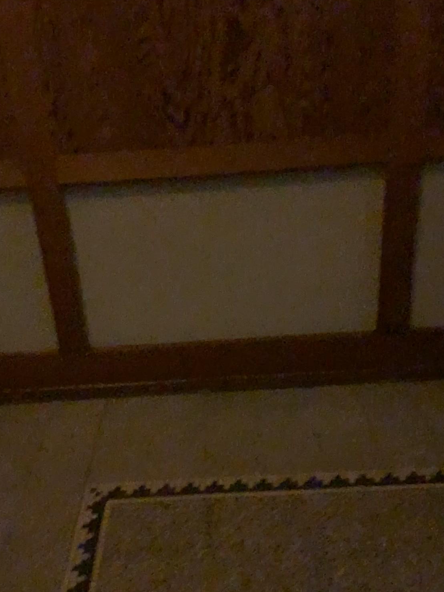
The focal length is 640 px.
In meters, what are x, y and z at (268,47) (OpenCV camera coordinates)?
(0.15, -0.80, 2.08)

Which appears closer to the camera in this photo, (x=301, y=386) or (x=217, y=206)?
(x=217, y=206)

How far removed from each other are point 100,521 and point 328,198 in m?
1.35

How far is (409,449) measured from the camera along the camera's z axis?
221 centimetres

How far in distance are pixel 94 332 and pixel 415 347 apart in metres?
1.27

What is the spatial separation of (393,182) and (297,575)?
53.1 inches

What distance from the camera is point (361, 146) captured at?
223cm

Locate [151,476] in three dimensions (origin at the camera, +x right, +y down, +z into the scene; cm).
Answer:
(-24, 61, 214)

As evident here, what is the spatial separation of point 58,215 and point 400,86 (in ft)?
4.12

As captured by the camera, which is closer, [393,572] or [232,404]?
[393,572]

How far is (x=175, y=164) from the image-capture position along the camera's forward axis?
2234 millimetres

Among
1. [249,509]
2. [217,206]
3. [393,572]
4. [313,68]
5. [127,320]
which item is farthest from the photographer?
[127,320]

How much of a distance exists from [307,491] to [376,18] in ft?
4.99

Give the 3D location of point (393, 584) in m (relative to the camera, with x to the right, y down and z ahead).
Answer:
(0.46, 0.77, 1.70)

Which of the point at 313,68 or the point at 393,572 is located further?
the point at 313,68

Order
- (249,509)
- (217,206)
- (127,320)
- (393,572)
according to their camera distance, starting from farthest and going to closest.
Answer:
(127,320) > (217,206) > (249,509) > (393,572)

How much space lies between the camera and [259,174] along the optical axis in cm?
227

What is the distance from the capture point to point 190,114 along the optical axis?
7.08 ft

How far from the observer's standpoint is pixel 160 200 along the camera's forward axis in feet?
7.55

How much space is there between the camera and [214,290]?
8.05 feet

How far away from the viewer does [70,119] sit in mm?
2148

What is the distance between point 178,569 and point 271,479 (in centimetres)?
47

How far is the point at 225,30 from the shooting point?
205 cm
